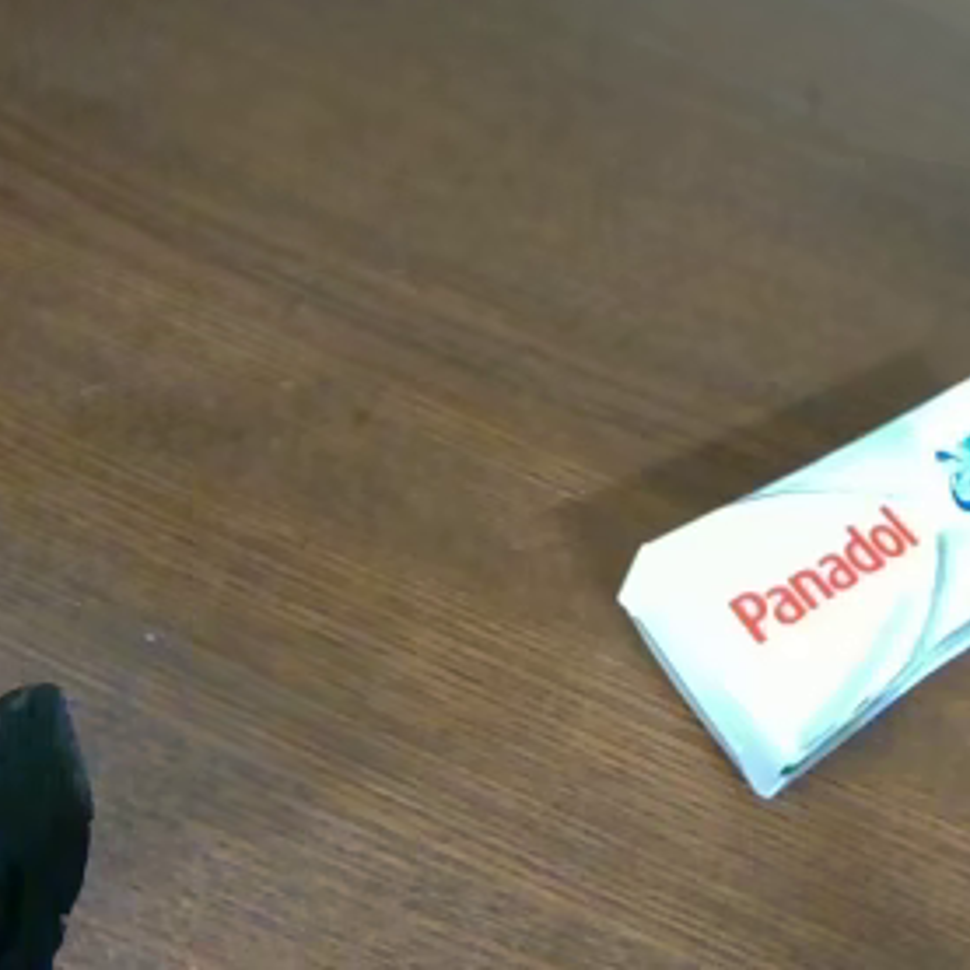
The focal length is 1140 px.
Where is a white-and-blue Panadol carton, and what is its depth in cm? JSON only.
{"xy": [807, 600], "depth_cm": 23.0}
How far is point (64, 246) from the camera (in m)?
0.281
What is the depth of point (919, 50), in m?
0.443
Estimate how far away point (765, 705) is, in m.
0.215
